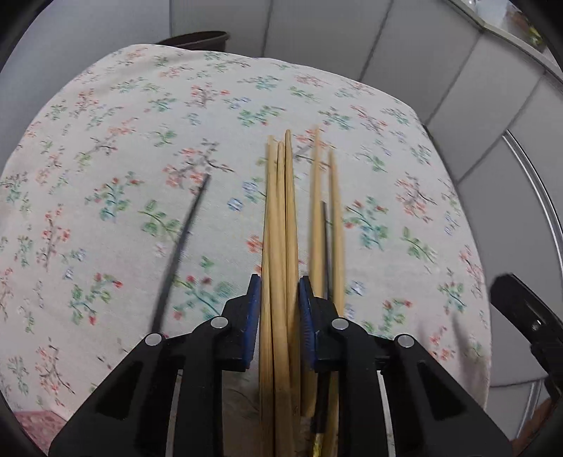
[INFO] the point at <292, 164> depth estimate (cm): 17
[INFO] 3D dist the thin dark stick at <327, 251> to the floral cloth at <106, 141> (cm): 23
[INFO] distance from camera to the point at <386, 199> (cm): 17
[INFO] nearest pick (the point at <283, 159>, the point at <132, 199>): point at <132, 199>
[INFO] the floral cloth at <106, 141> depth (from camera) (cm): 15
